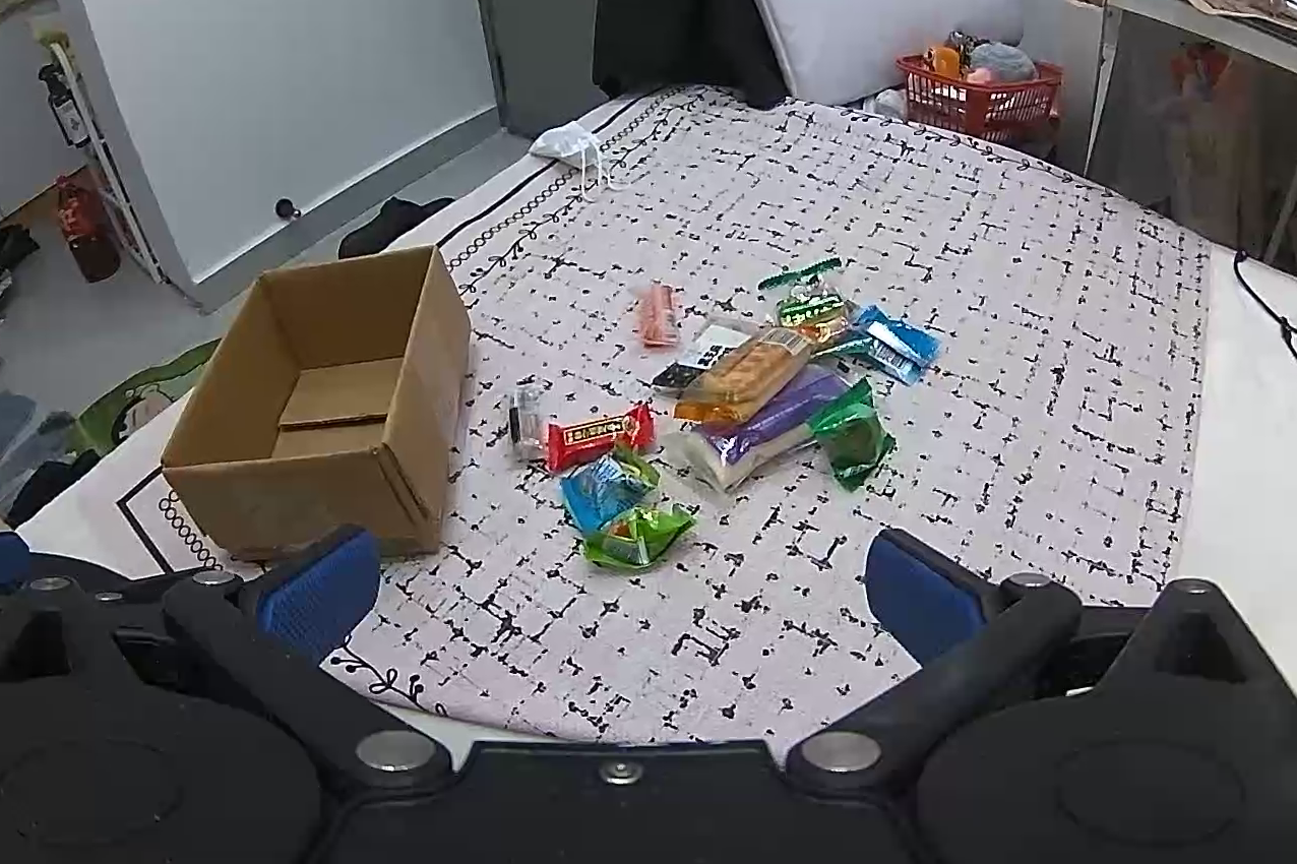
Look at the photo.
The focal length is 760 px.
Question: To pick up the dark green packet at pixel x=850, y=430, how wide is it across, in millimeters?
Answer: roughly 36 mm

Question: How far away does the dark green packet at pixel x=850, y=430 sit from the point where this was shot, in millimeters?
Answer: roughly 418 mm

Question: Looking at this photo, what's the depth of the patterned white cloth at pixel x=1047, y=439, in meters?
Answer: roughly 0.437 m

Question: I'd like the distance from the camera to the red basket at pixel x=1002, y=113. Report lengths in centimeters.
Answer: roughly 73.0 cm

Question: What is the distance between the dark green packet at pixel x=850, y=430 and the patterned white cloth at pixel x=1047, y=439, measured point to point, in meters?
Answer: roughly 0.149 m

